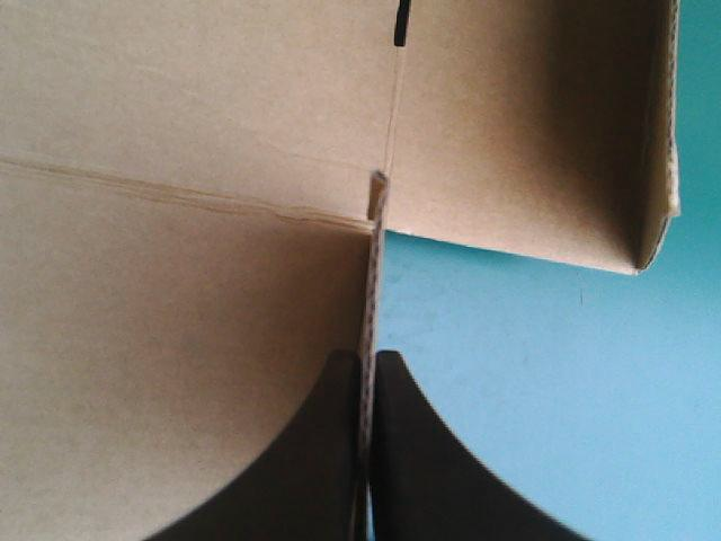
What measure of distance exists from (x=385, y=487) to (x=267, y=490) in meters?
0.017

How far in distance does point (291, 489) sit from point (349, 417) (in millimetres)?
22

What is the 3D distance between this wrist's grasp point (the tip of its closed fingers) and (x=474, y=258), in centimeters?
11.4

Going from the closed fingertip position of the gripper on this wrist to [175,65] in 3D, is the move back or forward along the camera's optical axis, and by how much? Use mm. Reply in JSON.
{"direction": "forward", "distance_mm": 70}

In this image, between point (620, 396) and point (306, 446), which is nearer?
point (306, 446)

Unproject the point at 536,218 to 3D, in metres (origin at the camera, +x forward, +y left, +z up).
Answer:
(0.231, -0.074, 0.011)

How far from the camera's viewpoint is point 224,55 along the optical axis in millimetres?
199

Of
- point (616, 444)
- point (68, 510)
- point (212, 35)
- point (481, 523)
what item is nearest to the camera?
point (481, 523)

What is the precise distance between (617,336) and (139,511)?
0.679 feet

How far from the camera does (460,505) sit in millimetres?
67

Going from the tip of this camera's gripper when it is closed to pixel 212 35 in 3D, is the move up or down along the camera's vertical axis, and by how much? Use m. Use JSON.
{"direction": "up", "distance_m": 0.106}

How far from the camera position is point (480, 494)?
0.070 meters

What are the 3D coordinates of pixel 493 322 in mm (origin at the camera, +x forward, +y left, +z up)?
(227, -55, -32)

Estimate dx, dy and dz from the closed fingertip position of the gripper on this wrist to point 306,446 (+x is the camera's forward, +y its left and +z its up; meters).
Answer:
(-0.041, 0.009, 0.003)

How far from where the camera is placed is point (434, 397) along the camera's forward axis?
0.214 m

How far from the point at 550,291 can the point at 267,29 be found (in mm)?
156

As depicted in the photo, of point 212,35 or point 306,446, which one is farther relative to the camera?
point 212,35

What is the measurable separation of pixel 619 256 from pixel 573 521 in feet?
0.378

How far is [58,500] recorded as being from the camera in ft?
0.530

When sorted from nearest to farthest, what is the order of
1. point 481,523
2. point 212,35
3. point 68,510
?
point 481,523 < point 68,510 < point 212,35

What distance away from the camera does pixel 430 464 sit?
77 mm

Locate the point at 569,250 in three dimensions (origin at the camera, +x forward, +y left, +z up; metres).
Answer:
(0.234, -0.088, -0.003)

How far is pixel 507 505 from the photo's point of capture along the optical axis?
67mm

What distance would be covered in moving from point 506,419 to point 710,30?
0.741 ft

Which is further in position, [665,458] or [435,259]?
[665,458]

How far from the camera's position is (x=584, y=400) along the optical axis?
0.246 meters

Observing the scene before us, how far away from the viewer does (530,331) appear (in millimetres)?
235
